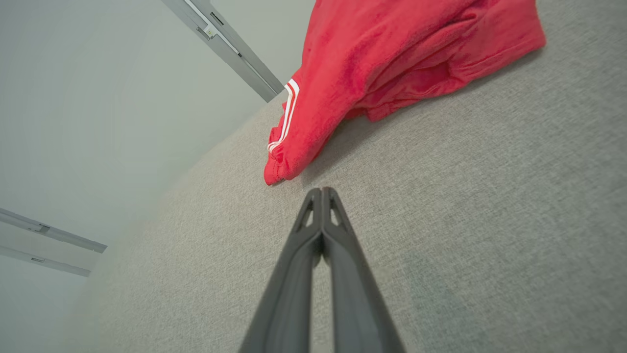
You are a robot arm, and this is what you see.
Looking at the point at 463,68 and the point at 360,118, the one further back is the point at 360,118.
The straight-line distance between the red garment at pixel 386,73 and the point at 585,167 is twelve centimetres.
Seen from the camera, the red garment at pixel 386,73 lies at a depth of seventeen centimetres.
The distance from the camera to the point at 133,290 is thirty-two centimetres.
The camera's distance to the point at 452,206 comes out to fourteen centimetres.
